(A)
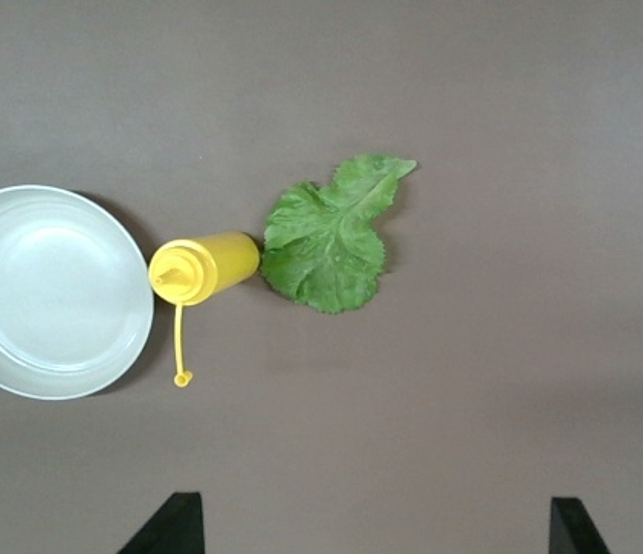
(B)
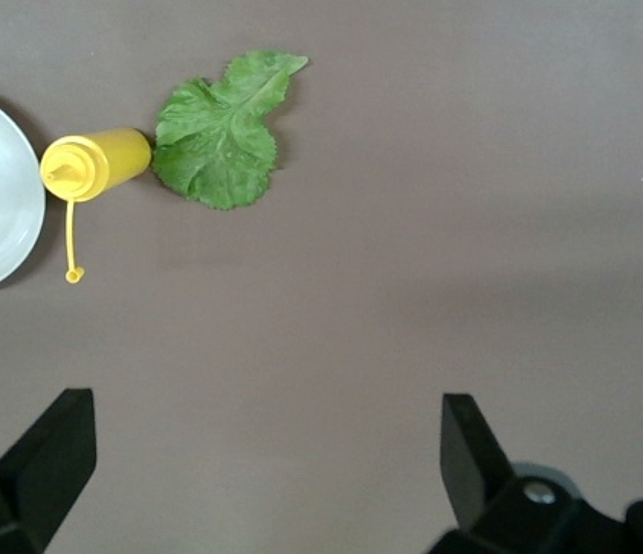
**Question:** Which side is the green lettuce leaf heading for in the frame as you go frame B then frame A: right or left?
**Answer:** right

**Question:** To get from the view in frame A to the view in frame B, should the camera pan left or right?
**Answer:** right

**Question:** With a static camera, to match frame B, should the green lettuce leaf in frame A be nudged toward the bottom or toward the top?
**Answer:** toward the top

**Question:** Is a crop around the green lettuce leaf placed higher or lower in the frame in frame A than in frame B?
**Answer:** lower

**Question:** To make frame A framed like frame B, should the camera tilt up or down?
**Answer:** down

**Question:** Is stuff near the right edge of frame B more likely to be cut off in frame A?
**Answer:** yes

